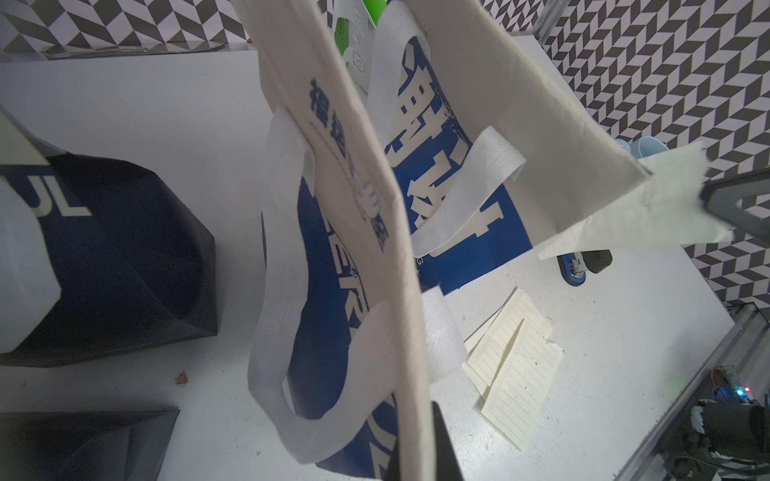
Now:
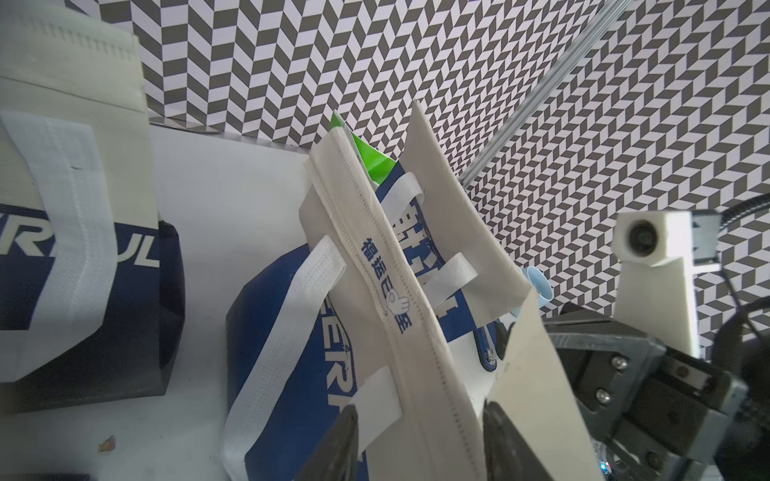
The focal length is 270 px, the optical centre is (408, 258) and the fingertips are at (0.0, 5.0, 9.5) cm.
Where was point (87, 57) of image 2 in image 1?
out of view
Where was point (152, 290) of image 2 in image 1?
[105, 244]
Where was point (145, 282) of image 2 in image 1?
[89, 235]
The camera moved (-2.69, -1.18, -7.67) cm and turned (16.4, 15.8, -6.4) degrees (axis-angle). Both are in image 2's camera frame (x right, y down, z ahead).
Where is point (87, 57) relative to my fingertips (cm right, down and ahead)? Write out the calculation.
In image 1: out of view, so can't triangulate
Depth by eye ~ 10.6 cm
Right of the camera ~ -12.6 cm
Down from the camera ~ -7.3 cm
From the fingertips = (right, down, depth) - fingertips = (-12.6, -7.3, 10.6) - (0.0, 5.0, 9.5) = (-12.6, -12.3, 1.1) cm
Between the fingers? no
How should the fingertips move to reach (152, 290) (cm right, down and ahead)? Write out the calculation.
In image 1: (105, 244)
Lens distortion: small
Without the rotation = (105, 244) rotated by (-16.4, -15.8, 6.4) degrees = (-151, 278)
Shift in x = -151 - 152 = -303 px
Pixels from centre = -151 - 408 = -559 px
Depth = (focal length * move right - pixels from centre * move ahead) / shift = (270 * (-2.69) - (-559) * (-7.67)) / (-303) = (-726.3 - 4287.53) / (-303) = -5013.83 / (-303) = 16.5 cm
Right of the camera = (x - centre x) * depth / focal length = (152 - 408) * 16.5 / 270 = -15.6 cm
Down from the camera = (y - centre y) * depth / focal length = (290 - 258) * 16.5 / 270 = 2.0 cm
From the fingertips = (right, down, depth) - fingertips = (-15.6, 2.0, 16.5) - (0.0, 5.0, 9.5) = (-15.6, -3.0, 7.0) cm
Between the fingers? no
